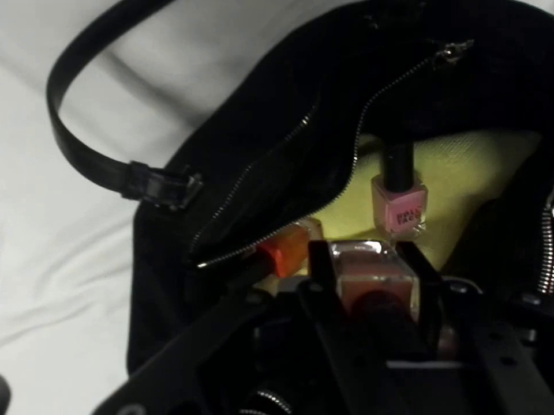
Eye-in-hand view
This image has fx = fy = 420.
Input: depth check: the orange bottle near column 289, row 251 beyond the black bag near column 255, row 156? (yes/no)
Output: yes
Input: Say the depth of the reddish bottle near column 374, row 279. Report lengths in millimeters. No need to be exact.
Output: 137
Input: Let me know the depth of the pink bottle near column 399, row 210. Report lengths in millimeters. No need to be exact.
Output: 260
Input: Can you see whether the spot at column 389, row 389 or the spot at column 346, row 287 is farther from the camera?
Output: spot at column 346, row 287
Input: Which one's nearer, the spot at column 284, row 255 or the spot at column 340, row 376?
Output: spot at column 340, row 376
